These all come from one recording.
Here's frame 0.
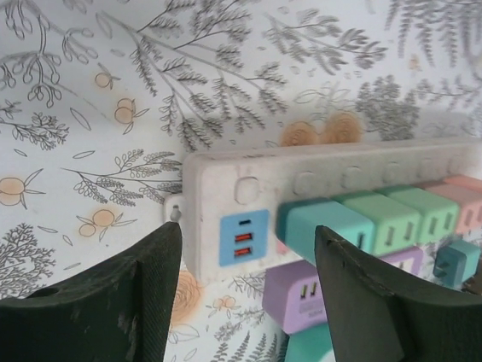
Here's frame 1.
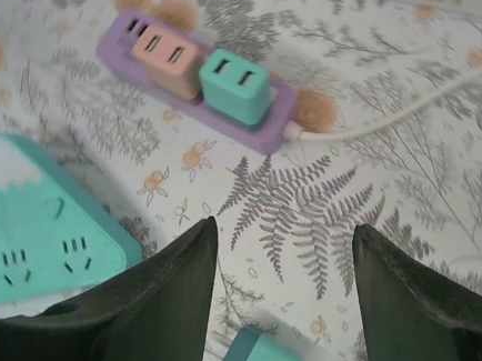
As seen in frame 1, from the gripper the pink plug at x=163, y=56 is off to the left.
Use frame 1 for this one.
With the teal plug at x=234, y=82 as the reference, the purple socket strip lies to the left in the picture.
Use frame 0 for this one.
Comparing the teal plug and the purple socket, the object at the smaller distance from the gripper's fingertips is the teal plug.
